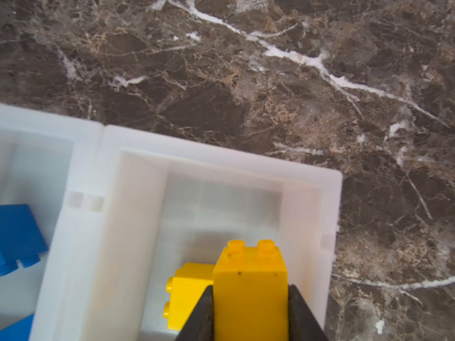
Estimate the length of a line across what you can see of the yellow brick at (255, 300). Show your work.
Real size ~ 3.1 cm
Opposite edges: (213, 301), (287, 300)
Size in pixels = sqrt((287 - 213)**2 + (301 - 300)**2) = 74 px
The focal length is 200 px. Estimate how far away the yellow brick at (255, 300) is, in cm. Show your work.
Depth = focal length * real size / size in pixels = 200 * 3.1 / 74 = 8.4 cm
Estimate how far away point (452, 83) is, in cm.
20.9
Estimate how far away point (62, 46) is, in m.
0.174
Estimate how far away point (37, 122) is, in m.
0.093
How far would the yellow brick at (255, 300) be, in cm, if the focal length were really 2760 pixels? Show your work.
Depth = focal length * real size / size in pixels = 2760 * 3.1 / 74 = 115.6 cm
